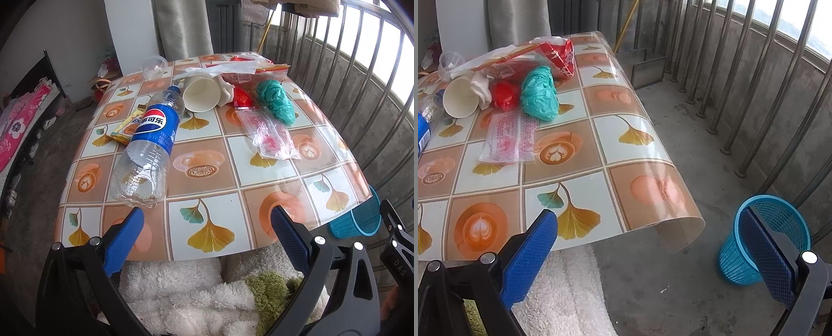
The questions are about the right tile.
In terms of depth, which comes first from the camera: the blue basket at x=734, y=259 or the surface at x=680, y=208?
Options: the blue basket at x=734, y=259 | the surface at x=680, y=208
the surface at x=680, y=208
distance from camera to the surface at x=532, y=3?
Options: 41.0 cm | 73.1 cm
73.1 cm
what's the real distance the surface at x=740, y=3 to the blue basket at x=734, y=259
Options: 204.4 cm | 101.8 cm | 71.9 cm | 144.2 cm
101.8 cm
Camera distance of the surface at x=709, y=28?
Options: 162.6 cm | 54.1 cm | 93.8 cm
93.8 cm
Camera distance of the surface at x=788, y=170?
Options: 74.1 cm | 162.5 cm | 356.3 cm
74.1 cm
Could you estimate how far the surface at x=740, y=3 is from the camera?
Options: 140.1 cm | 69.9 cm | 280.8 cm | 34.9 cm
69.9 cm
